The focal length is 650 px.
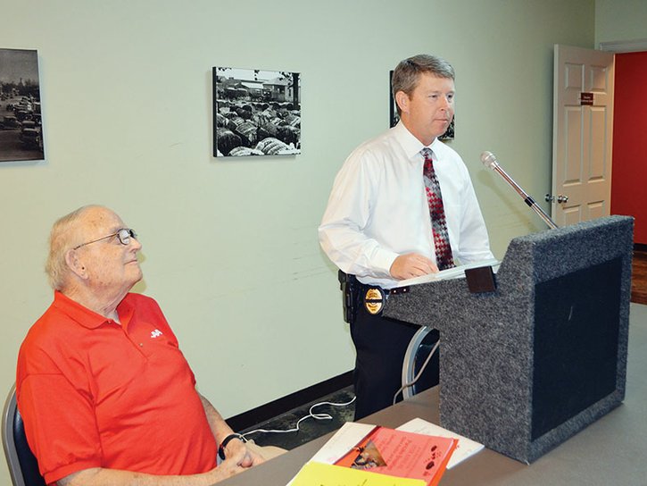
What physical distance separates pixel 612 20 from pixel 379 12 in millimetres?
2767

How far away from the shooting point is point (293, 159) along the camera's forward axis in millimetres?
3345

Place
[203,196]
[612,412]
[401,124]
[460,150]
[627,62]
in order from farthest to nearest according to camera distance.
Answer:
1. [627,62]
2. [460,150]
3. [203,196]
4. [401,124]
5. [612,412]

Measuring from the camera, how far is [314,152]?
3.44m

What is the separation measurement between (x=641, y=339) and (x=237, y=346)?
6.41 ft

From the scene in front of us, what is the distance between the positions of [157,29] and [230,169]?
27.4 inches

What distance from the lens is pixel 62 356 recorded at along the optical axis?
1.42 metres

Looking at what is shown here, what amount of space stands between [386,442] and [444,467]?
127 mm

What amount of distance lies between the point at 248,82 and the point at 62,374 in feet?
6.50

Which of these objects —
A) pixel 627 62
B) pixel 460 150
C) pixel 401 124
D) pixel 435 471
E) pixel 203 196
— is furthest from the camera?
pixel 627 62

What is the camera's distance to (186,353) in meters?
3.00

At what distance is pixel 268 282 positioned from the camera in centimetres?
330

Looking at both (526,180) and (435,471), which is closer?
(435,471)

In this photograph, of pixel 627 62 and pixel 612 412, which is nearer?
pixel 612 412

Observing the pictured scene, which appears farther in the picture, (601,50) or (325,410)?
(601,50)

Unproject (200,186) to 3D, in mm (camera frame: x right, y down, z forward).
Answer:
(-565, -260, 2969)

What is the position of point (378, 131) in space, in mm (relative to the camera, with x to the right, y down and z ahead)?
(320, -643, 3740)

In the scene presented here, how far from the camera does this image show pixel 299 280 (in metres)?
3.45

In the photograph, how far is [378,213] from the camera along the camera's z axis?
7.21ft

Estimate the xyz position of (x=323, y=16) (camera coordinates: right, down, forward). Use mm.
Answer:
(0, -1182, 3379)

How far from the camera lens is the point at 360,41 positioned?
3.58 metres

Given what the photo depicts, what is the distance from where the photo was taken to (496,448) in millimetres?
1158

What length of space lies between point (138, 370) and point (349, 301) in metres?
0.88
